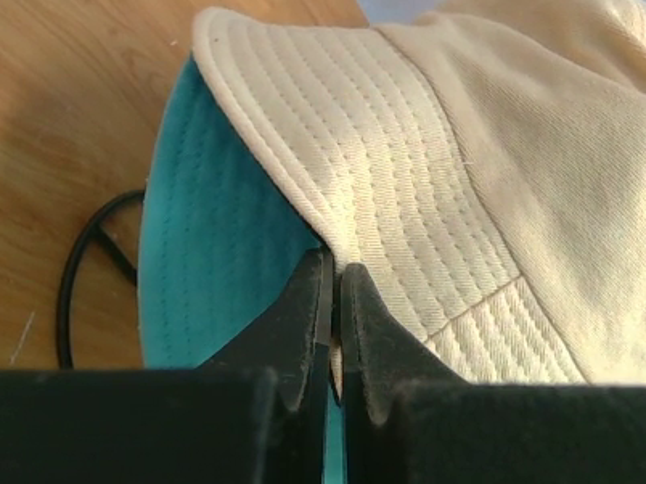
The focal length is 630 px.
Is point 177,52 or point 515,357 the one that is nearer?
point 515,357

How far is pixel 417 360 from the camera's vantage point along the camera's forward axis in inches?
3.47

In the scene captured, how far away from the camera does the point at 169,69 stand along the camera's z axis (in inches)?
14.39

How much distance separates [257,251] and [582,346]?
0.095 m

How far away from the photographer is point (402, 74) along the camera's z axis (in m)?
0.178

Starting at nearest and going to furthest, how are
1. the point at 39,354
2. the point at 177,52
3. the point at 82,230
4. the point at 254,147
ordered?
the point at 254,147 → the point at 39,354 → the point at 82,230 → the point at 177,52

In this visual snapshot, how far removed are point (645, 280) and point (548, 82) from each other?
0.063 m

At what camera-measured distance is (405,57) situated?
182 millimetres

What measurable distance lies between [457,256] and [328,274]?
0.048 m

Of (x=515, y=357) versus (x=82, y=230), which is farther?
(x=82, y=230)

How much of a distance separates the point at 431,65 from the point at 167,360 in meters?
0.114

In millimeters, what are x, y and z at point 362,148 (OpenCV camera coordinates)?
(10, -24, 162)

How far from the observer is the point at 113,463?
3.3 cm

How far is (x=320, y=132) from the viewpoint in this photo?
159 millimetres

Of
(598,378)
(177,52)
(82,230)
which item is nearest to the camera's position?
(598,378)

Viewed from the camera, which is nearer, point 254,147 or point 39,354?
point 254,147

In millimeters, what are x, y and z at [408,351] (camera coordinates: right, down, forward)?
(12, 16, 92)

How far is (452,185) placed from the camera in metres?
0.170

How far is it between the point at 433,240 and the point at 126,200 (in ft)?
0.639

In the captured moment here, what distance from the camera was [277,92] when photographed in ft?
0.539

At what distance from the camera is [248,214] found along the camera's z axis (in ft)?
0.600

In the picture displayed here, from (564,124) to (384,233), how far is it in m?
0.061

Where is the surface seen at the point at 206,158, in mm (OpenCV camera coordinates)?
(-34, -25, 184)
